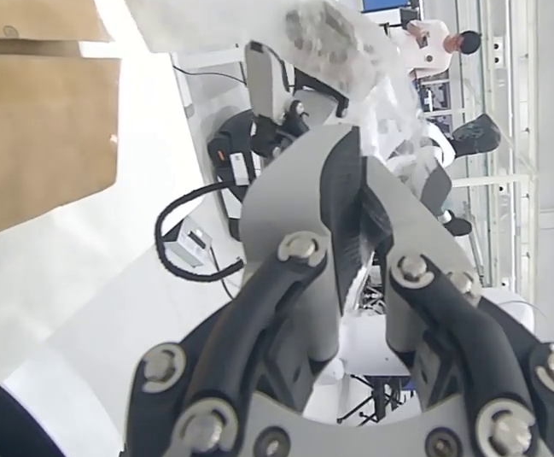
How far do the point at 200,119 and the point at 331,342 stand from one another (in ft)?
6.805

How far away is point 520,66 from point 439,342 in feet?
24.301

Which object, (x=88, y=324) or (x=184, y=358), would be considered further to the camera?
(x=88, y=324)

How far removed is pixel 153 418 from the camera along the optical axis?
76 millimetres

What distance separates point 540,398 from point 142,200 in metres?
0.695

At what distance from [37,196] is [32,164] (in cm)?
2.5

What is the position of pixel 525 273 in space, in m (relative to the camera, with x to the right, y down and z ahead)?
(4.490, 0.905, 6.965)

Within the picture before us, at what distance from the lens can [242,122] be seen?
2.093 meters

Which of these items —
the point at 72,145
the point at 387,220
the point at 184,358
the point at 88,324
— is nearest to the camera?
the point at 184,358

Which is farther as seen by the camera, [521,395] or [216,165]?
[216,165]

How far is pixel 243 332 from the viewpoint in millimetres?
81

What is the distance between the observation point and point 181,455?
6.7cm

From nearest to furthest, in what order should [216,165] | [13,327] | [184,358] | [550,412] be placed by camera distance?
[550,412] → [184,358] → [13,327] → [216,165]

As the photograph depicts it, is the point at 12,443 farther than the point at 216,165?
No

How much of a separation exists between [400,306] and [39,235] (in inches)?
21.37

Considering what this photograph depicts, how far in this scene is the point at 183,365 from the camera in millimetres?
82

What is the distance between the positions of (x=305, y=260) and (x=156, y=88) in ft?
2.371

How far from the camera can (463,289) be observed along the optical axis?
0.084m

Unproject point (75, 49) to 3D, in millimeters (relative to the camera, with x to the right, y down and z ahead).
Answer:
(-167, -147, 348)

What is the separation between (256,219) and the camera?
0.106 meters

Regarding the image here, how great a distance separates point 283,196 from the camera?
0.348 feet

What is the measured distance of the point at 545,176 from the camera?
6.225 m

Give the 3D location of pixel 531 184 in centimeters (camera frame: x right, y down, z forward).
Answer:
(435.4, -67.8, 637.5)
